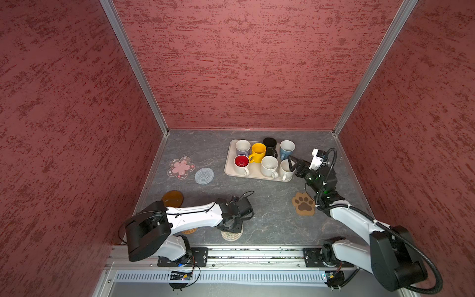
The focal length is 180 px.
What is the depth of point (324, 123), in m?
1.228
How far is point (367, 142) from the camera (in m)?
0.984
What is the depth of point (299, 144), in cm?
116.9
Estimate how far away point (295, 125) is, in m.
1.238
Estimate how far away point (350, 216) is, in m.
0.541
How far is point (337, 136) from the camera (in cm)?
127.0
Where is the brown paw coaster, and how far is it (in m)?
(304, 204), 0.898 m
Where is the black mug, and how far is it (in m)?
(270, 143), 1.054 m
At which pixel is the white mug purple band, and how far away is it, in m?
(242, 147), 1.095 m
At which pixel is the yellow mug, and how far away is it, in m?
(259, 149), 1.056 m
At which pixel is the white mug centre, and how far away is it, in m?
(269, 165), 1.026 m
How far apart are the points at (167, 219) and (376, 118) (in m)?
1.033
